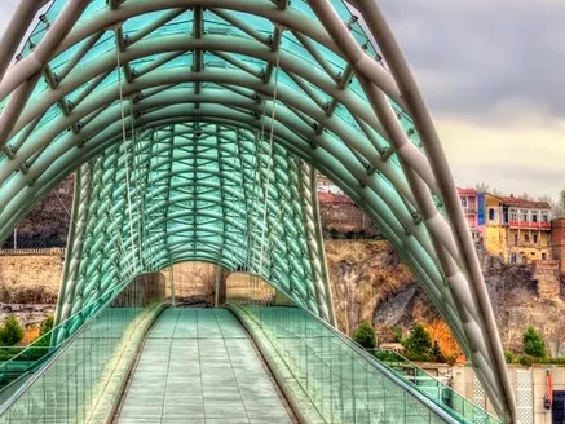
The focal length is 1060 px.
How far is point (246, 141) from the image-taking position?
4471 cm

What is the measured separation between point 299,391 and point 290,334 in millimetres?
3890

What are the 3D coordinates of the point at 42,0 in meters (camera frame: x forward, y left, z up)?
(17.39, 3.98, 3.51)

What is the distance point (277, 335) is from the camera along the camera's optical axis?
94.1 feet

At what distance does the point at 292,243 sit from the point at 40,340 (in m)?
29.2

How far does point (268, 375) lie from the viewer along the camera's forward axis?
2570 centimetres

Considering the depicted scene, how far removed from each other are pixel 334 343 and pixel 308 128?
1608cm

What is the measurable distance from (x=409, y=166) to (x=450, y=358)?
4440 centimetres

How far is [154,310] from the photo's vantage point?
5241 centimetres

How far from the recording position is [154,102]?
3335 centimetres

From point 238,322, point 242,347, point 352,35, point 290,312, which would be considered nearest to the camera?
point 352,35

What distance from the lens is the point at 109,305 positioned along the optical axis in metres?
22.8

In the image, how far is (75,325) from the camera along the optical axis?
20.4m

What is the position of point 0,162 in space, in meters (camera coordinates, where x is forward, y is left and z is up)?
(27.28, 7.35, 1.30)

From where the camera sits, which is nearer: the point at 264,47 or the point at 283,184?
the point at 264,47

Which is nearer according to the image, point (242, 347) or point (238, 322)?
point (242, 347)

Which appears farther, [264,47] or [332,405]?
[264,47]

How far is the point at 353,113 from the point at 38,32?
788 centimetres

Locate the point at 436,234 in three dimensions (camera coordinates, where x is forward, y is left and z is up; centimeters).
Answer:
(2374, -338, -50)

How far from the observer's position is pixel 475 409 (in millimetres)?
19563

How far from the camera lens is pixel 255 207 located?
5587 cm

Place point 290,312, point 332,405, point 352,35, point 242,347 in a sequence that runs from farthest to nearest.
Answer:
point 242,347, point 290,312, point 352,35, point 332,405

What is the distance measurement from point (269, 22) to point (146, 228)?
4093 cm
